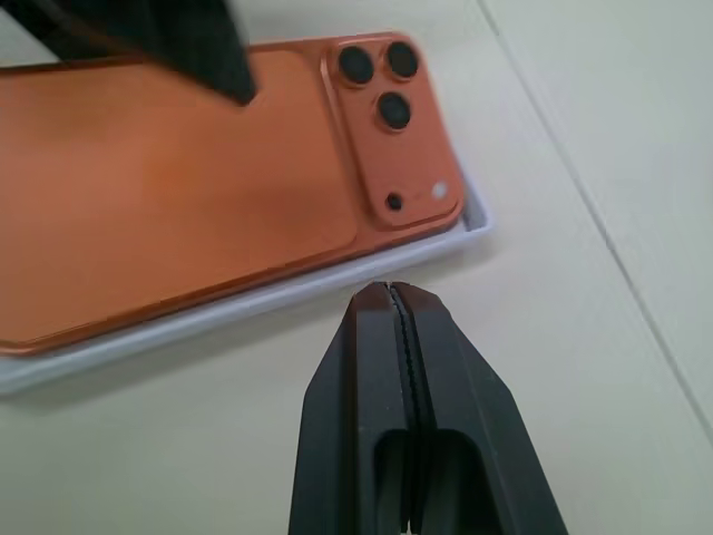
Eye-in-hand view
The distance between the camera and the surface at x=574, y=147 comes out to 0.251 meters.
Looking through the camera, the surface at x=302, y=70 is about 0.168 meters away.
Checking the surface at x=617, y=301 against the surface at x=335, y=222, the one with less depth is the surface at x=335, y=222.
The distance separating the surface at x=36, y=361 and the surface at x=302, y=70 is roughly 0.135 meters.
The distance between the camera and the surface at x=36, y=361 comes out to 0.133 meters.
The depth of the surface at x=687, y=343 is 0.221 meters.
